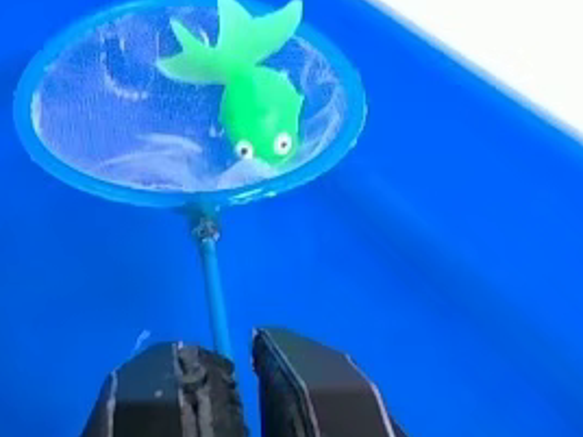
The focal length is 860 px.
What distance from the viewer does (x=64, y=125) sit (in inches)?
7.12

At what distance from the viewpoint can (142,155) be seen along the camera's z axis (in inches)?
7.02

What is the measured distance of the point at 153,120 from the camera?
0.607 ft

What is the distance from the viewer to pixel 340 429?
0.07 m

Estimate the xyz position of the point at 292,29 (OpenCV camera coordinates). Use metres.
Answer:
(0.000, -0.043, 0.199)

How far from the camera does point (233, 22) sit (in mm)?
197

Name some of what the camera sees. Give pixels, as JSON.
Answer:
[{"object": "net", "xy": [188, 103]}]

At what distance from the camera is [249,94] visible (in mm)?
187

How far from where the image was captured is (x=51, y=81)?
0.19 meters

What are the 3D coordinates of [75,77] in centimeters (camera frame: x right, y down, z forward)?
(-4.9, -3.2, 19.0)

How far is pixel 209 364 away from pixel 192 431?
0.47 inches

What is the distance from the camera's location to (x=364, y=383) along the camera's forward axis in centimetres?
7.6
